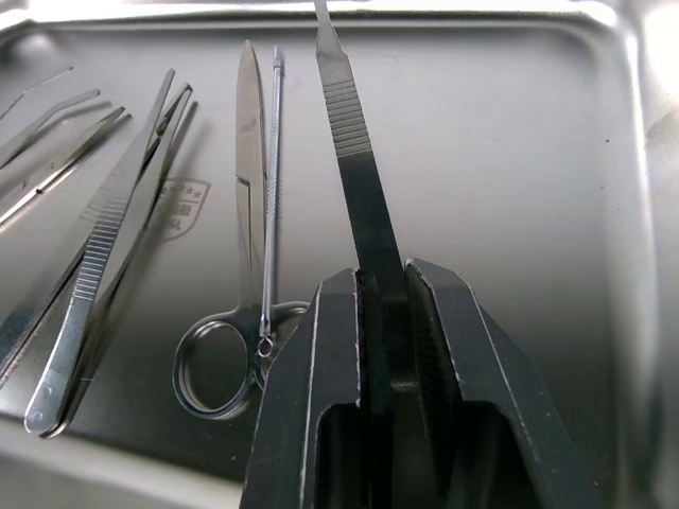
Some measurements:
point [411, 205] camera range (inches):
5
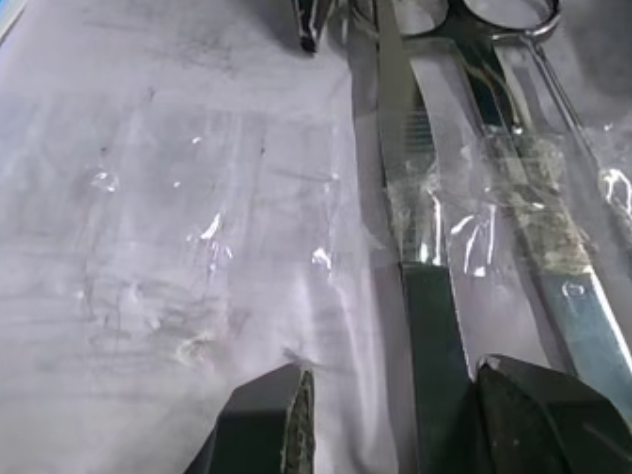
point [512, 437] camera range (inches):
3
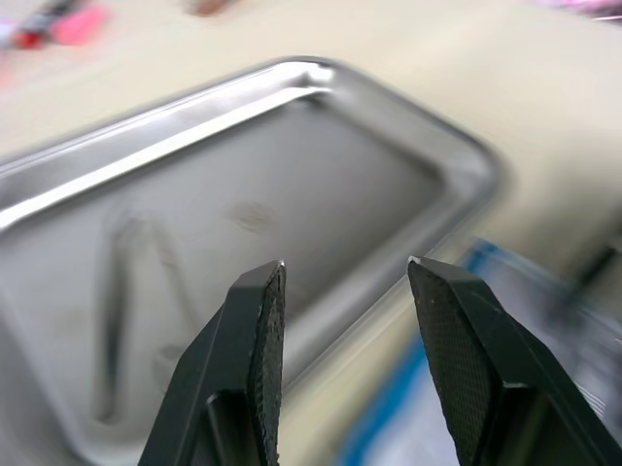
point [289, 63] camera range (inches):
12
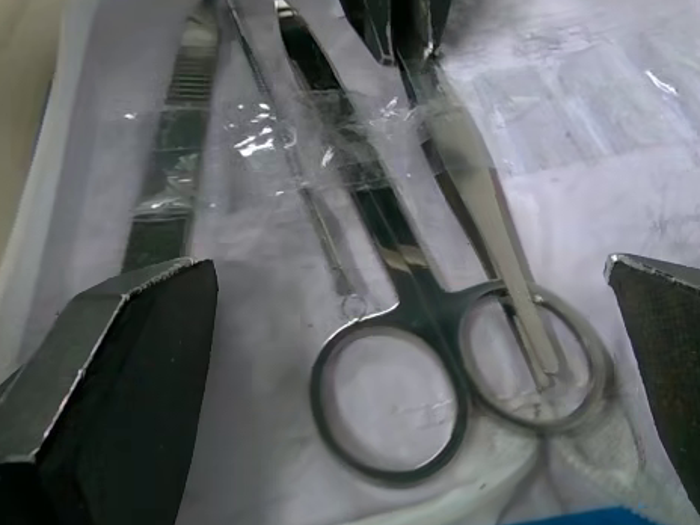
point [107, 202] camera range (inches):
5
